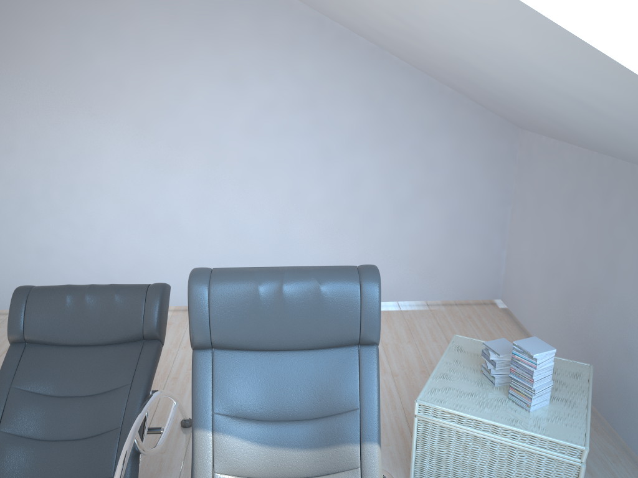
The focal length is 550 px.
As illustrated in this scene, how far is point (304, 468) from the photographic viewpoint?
1981mm

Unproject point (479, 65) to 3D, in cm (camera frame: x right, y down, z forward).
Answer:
(73, -79, 251)

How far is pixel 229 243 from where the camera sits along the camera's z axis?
4492 millimetres

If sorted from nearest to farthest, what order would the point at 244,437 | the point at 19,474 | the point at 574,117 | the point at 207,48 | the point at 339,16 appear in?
1. the point at 244,437
2. the point at 19,474
3. the point at 574,117
4. the point at 339,16
5. the point at 207,48

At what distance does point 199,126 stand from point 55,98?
3.46 ft

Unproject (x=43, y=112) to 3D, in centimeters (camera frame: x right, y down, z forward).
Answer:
(-205, -94, 410)

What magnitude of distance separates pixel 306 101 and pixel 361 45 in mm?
567

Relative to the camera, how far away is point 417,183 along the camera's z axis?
4.42 metres

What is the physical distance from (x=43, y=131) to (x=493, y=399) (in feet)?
11.9

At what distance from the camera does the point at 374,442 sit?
1.97 meters

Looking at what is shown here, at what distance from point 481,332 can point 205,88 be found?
2.81 metres

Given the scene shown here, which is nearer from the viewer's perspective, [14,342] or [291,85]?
[14,342]

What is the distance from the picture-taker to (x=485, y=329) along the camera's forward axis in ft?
14.2

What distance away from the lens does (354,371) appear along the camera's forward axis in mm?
2083

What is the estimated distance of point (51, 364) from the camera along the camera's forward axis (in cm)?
259

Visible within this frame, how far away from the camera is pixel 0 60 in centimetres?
397

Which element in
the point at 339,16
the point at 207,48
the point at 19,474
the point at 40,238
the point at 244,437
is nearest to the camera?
the point at 244,437

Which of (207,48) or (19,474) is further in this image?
(207,48)

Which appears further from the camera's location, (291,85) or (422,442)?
(291,85)

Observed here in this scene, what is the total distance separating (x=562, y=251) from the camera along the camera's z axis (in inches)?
145

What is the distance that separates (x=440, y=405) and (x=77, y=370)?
5.56 ft

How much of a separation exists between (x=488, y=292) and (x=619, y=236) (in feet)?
5.89

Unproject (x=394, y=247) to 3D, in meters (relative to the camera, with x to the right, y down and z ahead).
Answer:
(0.62, 0.07, 4.57)
